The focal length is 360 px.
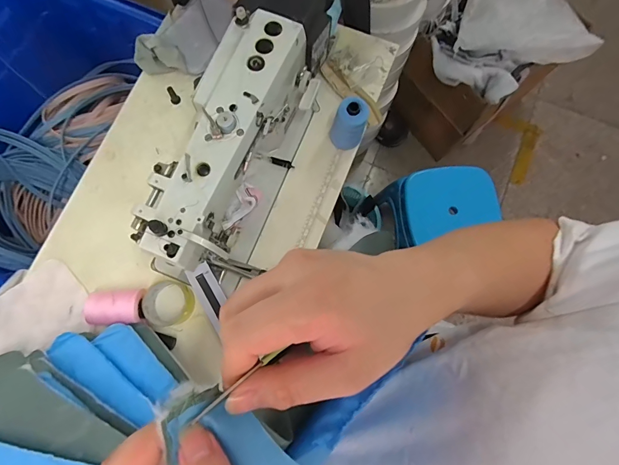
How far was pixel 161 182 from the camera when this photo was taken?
0.535m

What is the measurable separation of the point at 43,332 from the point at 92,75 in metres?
0.937

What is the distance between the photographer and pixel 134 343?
0.601 meters

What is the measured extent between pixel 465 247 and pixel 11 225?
1404 mm

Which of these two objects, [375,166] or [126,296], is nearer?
[126,296]

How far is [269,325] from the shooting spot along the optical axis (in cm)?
18.1

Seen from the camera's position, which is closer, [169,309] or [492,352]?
[492,352]

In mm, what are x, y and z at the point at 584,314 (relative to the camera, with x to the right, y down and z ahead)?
(196, 59, 267)

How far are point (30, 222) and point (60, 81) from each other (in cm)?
49.7

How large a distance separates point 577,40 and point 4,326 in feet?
5.000

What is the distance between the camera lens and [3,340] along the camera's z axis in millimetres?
632

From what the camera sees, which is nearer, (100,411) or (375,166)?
(100,411)

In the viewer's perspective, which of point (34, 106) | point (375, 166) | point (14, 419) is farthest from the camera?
point (375, 166)

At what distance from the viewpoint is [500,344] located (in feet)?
0.912

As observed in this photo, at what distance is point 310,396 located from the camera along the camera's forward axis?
19.2cm

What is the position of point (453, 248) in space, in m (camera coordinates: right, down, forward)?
(0.106, 0.011, 0.270)

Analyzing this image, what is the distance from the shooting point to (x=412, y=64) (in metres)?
1.239

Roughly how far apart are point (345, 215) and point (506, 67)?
64.6cm

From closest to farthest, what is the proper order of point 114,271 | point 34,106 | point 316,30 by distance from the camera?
point 316,30 < point 114,271 < point 34,106

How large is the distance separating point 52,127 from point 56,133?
2.6 cm

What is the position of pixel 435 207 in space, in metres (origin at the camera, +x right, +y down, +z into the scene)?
(0.358, -0.072, 1.040)

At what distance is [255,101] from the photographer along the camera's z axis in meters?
0.560

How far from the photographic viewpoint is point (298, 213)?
0.744 m
